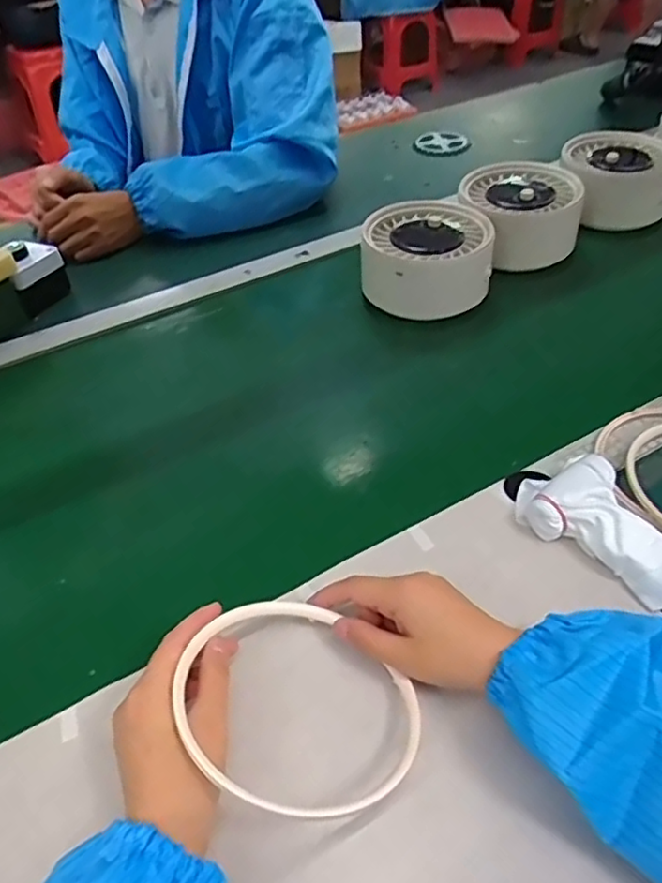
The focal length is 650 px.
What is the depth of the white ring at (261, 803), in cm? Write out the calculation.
Edge pixels: (172, 710), (420, 710)
Real span ≈ 13.8 cm
Span in pixels = 420 - 172 = 248 px
Depth = focal length · real span / span in pixels = 650 · 13.8 / 248 = 36.2 cm
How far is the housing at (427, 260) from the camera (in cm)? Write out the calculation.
Edge pixels: (360, 260), (492, 260)
Real span ≈ 14.4 cm
Span in pixels = 492 - 360 = 132 px
Depth = focal length · real span / span in pixels = 650 · 14.4 / 132 = 70.9 cm
